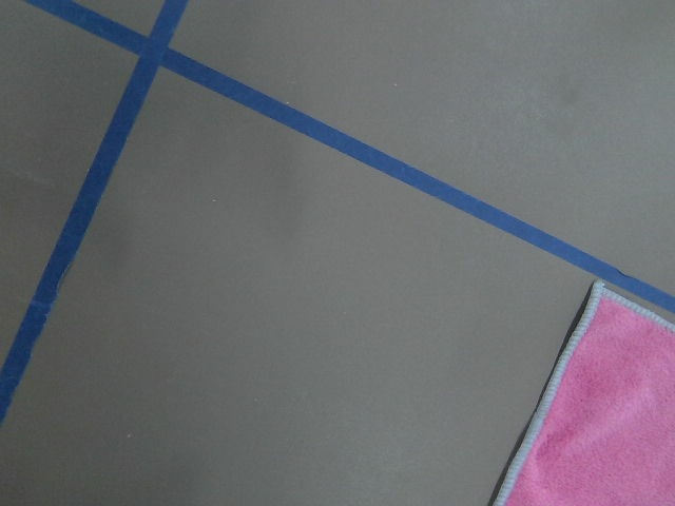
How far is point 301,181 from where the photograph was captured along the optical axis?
0.27 meters

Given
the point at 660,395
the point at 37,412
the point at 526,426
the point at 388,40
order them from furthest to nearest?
1. the point at 660,395
2. the point at 526,426
3. the point at 388,40
4. the point at 37,412

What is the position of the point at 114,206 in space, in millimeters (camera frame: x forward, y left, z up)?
(246, 112, 25)

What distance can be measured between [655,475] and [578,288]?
14.5 cm

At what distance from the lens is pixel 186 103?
0.822ft

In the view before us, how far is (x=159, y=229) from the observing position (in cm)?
25.2

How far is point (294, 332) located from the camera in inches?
10.64

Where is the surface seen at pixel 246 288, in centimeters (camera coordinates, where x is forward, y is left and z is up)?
(26.3, 4.9, -1.8)

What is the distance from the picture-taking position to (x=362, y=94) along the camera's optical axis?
0.27m

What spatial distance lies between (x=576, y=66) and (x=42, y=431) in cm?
36.2

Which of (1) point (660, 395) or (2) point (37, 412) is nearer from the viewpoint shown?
(2) point (37, 412)

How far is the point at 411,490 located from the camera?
11.50 inches

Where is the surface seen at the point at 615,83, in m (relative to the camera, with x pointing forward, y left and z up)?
(0.305, -0.174, 0.107)

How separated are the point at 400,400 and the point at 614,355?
146 millimetres

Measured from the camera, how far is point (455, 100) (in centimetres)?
28.3

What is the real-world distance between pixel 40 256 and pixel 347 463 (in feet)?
0.65

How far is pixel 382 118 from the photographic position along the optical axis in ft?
0.90

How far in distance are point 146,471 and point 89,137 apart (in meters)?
0.17

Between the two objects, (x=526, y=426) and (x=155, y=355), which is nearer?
(x=155, y=355)

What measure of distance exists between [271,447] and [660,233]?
281mm

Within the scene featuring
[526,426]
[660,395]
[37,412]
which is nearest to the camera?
[37,412]

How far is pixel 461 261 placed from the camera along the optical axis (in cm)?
28.9

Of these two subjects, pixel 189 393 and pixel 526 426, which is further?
pixel 526 426
